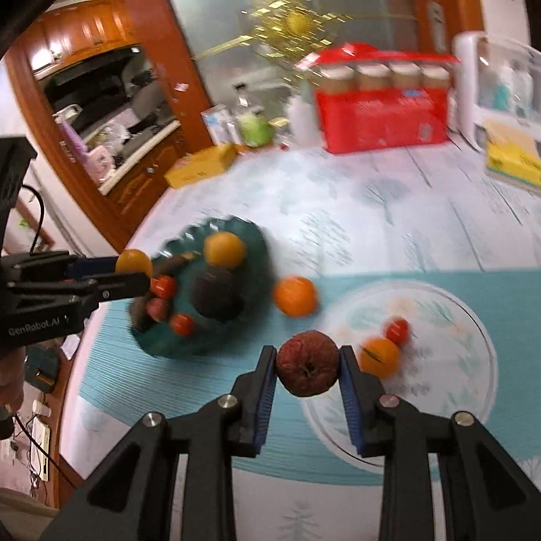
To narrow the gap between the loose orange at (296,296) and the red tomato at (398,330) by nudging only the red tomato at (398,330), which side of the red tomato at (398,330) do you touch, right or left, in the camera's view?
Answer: Right
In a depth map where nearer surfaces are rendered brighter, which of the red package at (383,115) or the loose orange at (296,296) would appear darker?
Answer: The red package
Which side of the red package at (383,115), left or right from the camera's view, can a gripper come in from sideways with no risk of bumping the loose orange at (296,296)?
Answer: Right
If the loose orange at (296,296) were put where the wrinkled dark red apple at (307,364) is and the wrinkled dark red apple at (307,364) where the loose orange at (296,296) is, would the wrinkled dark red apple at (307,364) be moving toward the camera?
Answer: No
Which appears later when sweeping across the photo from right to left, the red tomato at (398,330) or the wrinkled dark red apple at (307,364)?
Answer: The wrinkled dark red apple
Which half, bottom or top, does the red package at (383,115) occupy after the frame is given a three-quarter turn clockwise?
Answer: Top
